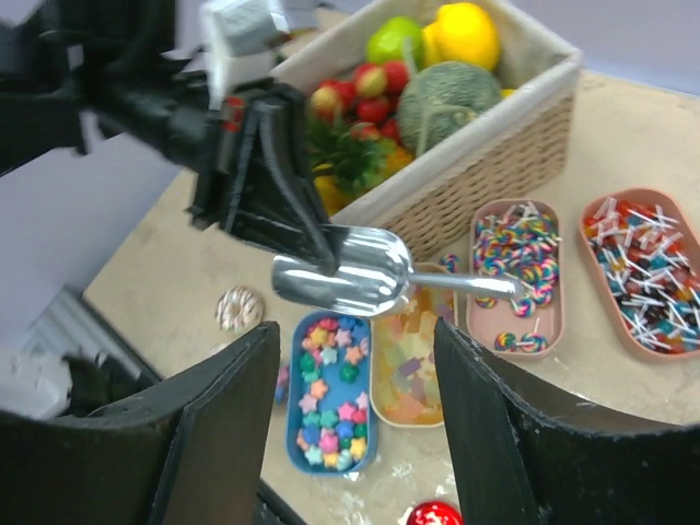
Query: How far to the left or right of where the gripper is pointing is the scoop in inches?
Result: Best guess: 0.4 in to the right.
Query: Along the gripper's pointing direction, would the scoop lie beyond a 5 in advance? (yes/no)
Result: no
